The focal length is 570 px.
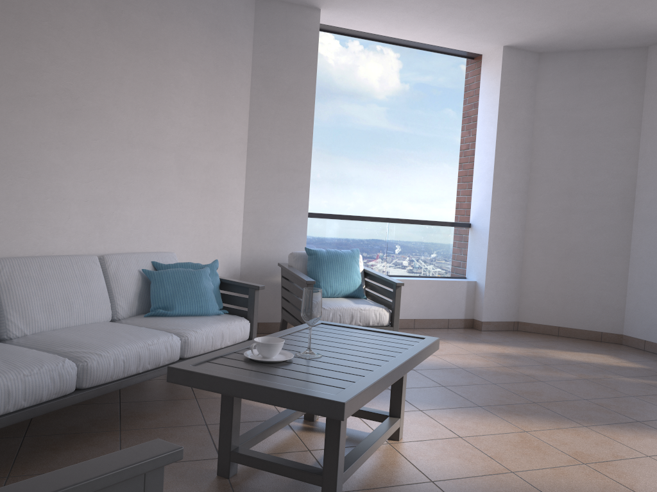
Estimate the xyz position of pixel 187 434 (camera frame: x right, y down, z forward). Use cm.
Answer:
(-66, 89, 267)

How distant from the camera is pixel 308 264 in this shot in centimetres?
466

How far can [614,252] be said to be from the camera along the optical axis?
561 cm

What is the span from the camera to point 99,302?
3.14 m

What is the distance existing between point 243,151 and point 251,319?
176 cm

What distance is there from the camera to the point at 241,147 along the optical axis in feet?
15.8

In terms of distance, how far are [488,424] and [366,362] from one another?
1110 millimetres

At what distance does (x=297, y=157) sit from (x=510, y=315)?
2810 mm

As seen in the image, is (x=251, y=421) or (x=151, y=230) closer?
(x=251, y=421)

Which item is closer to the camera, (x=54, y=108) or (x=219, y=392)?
(x=219, y=392)

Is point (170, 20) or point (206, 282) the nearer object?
point (206, 282)

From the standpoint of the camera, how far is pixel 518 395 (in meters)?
3.64

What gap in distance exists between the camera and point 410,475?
7.83 feet

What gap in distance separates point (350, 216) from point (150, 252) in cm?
242

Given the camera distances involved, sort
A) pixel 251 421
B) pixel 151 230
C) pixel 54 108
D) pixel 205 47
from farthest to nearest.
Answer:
pixel 205 47, pixel 151 230, pixel 54 108, pixel 251 421

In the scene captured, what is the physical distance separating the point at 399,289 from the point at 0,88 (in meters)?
2.92

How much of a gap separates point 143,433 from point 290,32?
3616 mm

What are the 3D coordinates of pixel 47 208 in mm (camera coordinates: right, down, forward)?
(-1550, -207, 3142)

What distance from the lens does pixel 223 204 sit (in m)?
4.64

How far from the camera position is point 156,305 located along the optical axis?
335 cm

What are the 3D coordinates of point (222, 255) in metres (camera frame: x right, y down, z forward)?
(-0.87, 0.08, 4.68)

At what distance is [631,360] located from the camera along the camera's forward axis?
16.1 ft

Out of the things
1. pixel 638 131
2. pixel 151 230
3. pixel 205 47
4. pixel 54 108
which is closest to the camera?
pixel 54 108
